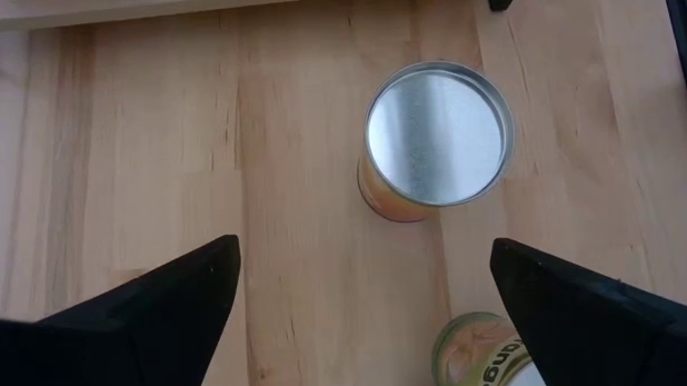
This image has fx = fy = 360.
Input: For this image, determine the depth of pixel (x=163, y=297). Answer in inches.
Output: 2.6 inches.
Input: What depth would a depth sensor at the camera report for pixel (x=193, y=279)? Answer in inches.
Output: 3.0 inches.
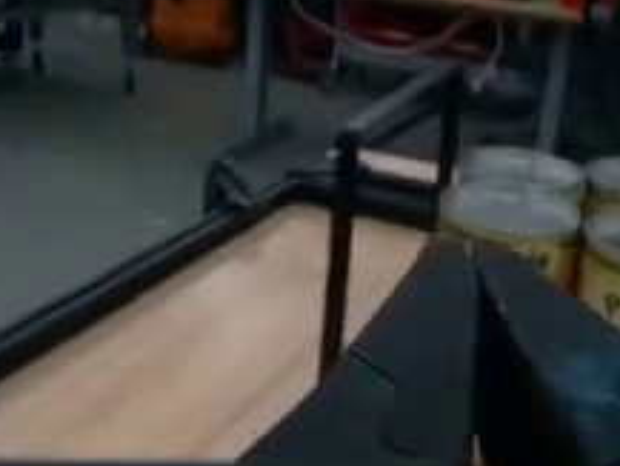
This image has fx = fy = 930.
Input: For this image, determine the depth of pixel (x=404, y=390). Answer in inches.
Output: 2.8 inches.
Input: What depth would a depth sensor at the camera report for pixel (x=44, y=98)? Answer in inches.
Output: 183.5 inches.
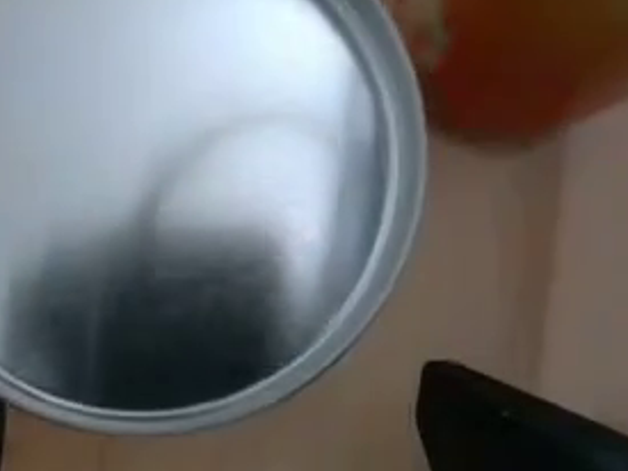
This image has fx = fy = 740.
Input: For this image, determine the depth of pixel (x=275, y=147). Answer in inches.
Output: 3.7 inches.
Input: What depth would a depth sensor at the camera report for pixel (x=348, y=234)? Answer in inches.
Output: 3.7 inches.
